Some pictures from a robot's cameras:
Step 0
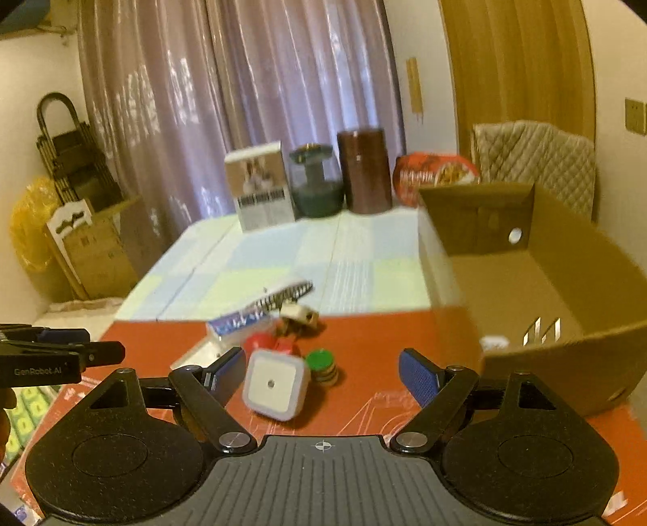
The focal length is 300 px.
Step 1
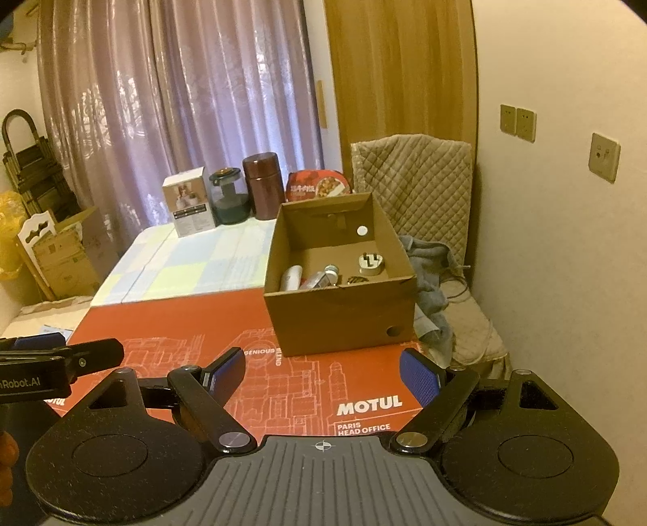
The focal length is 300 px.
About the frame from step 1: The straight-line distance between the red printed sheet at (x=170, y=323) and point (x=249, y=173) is 19.8 inches.
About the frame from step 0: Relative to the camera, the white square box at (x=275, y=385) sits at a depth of 11.3 inches.
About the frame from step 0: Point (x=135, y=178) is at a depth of 63.7 inches.
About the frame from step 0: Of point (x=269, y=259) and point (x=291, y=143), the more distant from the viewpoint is point (x=291, y=143).
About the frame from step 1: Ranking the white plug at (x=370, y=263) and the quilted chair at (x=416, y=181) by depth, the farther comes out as the quilted chair.
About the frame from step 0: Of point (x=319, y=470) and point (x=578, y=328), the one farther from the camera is point (x=578, y=328).
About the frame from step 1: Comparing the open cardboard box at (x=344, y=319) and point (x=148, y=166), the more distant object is point (x=148, y=166).
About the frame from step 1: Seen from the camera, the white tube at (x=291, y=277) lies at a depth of 21.5 inches.
